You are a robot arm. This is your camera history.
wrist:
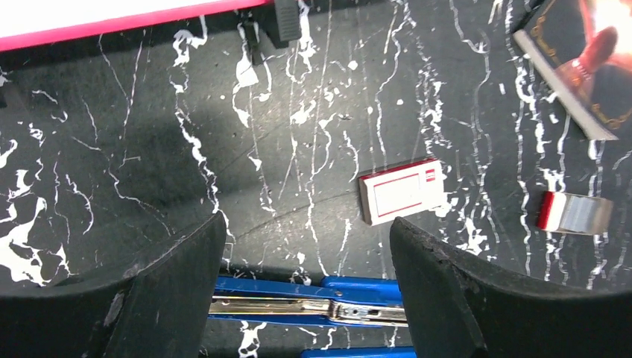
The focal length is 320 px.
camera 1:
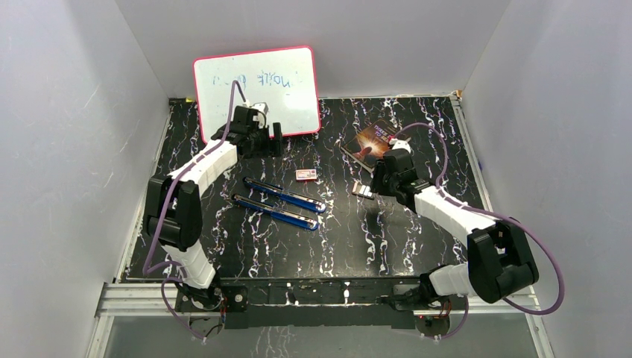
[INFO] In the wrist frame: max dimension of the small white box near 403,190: 73 mm
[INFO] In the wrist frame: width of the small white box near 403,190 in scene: 42 mm
